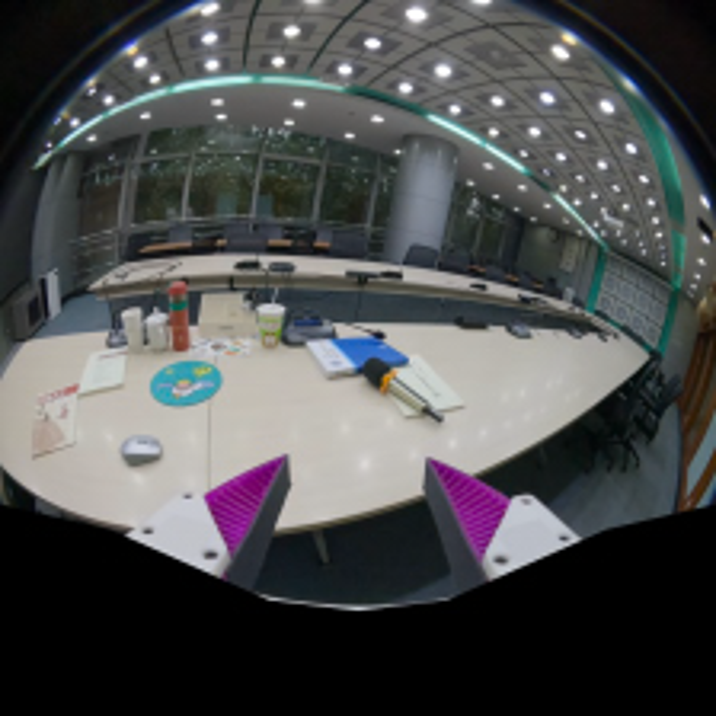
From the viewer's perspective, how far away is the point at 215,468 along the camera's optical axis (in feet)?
1.496

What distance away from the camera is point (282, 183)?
4.568 m

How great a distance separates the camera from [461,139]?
3304 mm

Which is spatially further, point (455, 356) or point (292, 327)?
point (455, 356)

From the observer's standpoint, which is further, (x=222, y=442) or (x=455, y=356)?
(x=455, y=356)

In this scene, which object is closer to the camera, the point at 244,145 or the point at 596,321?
the point at 244,145

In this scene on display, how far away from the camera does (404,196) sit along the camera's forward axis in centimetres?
401.0

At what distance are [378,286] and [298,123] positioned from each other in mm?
3964

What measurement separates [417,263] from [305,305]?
6.469 feet

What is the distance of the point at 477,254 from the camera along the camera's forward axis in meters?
7.701

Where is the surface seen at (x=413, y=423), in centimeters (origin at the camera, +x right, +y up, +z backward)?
(14.1, -16.8, -68.9)

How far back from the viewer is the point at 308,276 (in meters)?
2.014

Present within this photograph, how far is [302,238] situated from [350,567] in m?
3.206

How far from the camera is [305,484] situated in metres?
0.475

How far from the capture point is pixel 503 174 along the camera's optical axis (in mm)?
4330

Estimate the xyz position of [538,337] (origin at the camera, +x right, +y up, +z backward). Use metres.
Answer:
(1.276, 0.141, -1.684)

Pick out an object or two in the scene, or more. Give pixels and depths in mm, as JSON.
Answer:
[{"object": "cup", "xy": [273, 321], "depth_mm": 856}, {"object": "large cream table", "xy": [321, 433], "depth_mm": 607}, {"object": "round blue mat", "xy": [186, 385], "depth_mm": 646}]

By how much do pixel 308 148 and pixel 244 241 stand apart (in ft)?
11.266
